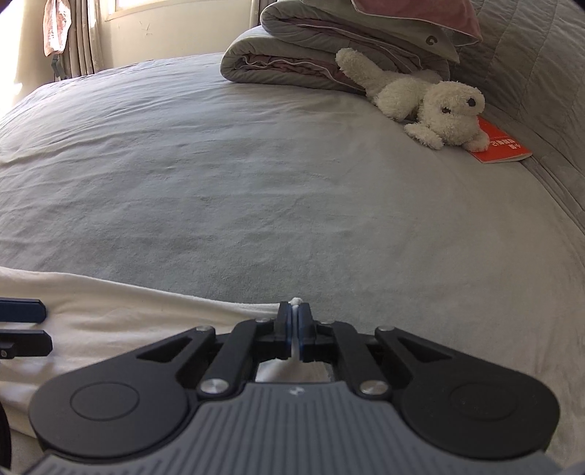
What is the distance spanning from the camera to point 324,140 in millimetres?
349

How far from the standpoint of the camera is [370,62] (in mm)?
440

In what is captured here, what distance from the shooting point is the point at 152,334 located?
0.129 meters

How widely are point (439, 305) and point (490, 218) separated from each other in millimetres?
165

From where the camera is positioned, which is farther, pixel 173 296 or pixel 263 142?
pixel 263 142

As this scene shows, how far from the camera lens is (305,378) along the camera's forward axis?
0.126 meters

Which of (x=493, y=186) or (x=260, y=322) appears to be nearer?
(x=260, y=322)

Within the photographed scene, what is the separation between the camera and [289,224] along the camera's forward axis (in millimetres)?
229

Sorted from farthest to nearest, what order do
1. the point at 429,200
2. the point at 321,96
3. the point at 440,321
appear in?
the point at 321,96, the point at 429,200, the point at 440,321

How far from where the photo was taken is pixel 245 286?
180mm

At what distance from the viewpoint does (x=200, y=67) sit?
2.534ft

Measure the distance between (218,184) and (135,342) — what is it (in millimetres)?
181

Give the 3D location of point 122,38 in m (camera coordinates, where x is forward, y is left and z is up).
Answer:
(1.508, 1.511, 1.797)

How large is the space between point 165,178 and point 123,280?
0.137m

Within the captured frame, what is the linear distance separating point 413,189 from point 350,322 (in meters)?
0.192

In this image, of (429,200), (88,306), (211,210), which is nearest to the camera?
(88,306)

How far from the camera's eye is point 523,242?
0.236 meters

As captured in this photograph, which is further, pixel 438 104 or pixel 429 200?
pixel 438 104

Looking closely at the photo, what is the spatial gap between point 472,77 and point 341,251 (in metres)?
0.707

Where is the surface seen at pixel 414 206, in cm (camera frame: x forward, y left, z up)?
(26.4, -12.6, 3.8)

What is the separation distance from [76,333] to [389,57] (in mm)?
735

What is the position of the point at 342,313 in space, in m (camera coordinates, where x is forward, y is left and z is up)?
(0.172, -0.031, -0.046)

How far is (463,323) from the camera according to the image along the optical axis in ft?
0.555
